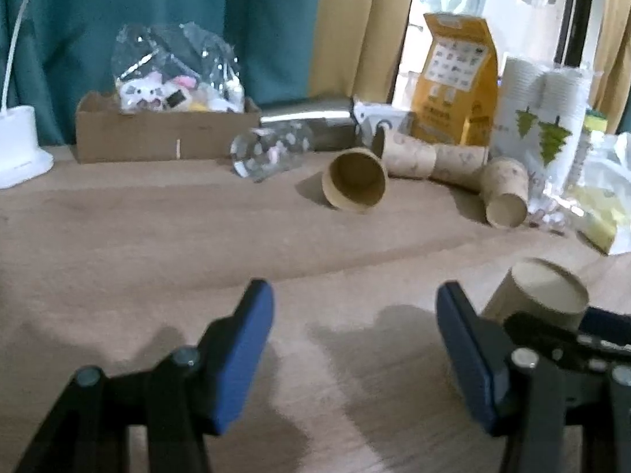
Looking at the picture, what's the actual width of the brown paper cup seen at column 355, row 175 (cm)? About 7.3 cm
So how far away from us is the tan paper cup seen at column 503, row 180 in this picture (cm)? About 41.2 cm
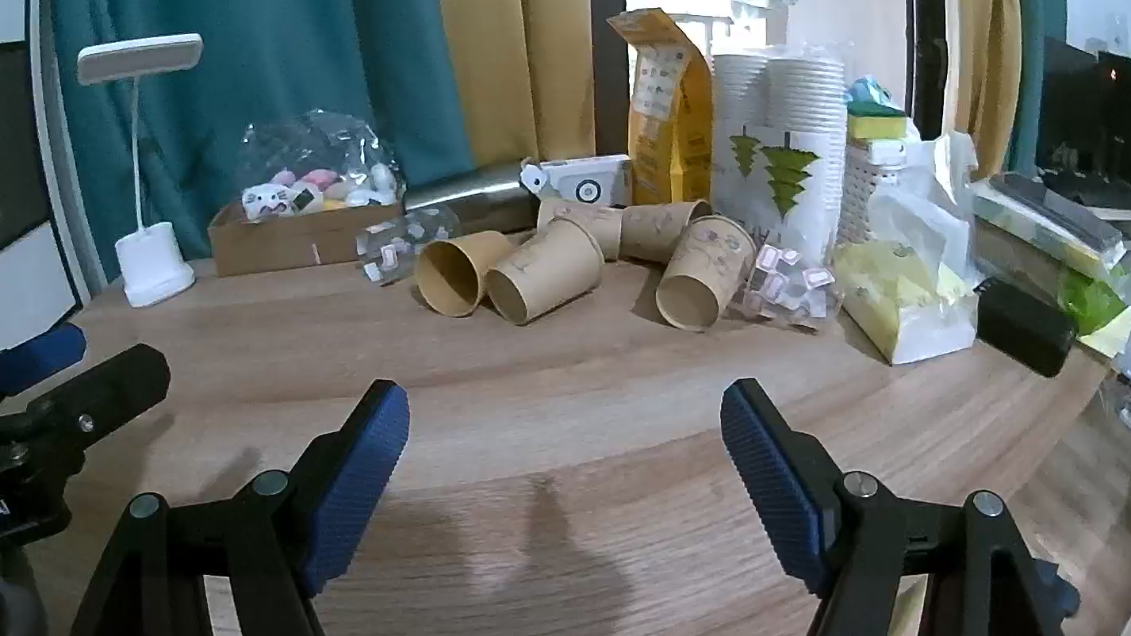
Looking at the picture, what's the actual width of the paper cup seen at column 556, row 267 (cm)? About 6.0 cm
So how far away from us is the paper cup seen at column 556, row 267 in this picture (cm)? About 40.5 cm
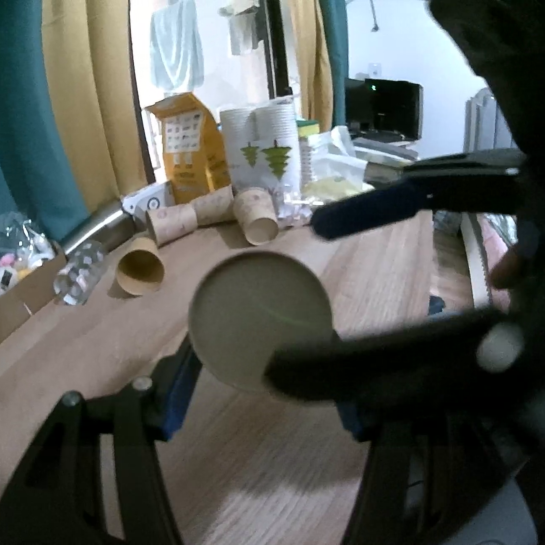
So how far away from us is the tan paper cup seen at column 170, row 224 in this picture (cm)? About 42.0 cm
